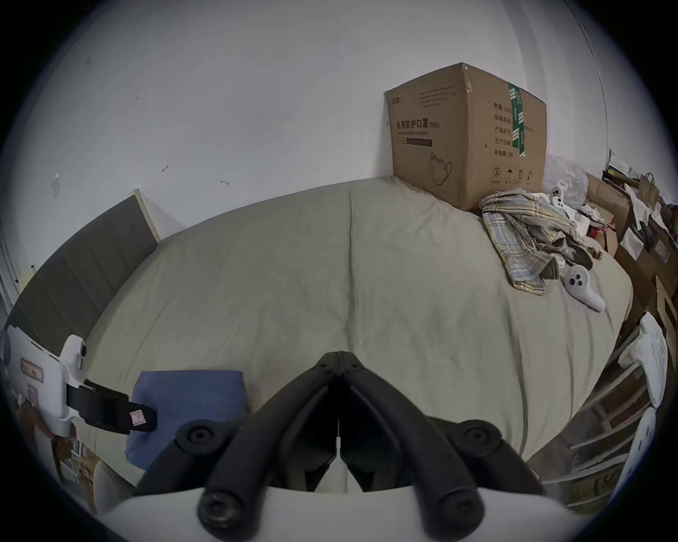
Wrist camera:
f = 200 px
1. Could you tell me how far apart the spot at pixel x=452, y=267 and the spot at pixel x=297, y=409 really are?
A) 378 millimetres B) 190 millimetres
A
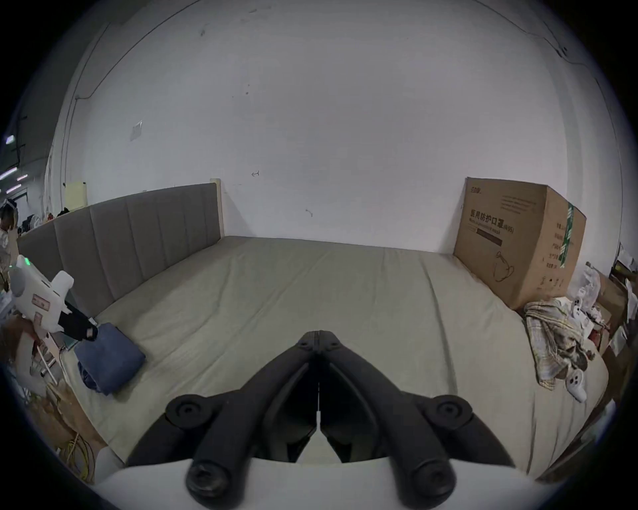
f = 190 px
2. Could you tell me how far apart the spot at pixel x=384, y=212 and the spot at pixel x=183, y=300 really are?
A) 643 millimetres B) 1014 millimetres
B
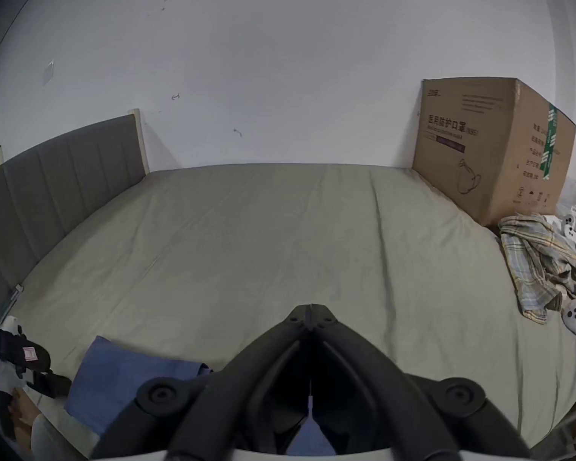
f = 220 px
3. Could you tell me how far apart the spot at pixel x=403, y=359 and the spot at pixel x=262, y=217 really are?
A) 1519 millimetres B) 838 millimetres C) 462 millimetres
C
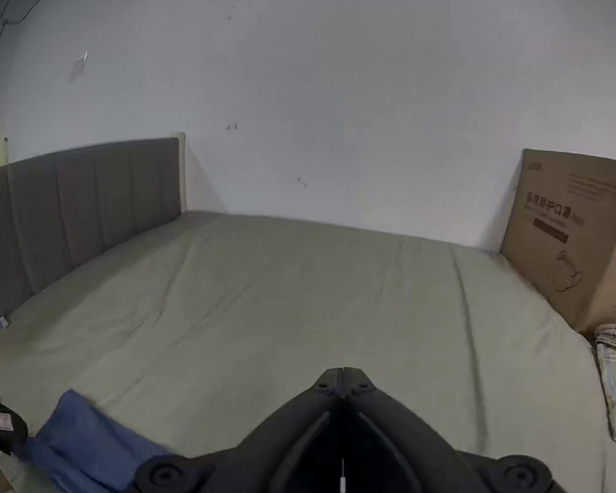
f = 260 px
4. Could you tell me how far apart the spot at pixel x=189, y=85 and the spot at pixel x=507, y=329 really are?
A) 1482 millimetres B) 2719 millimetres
A
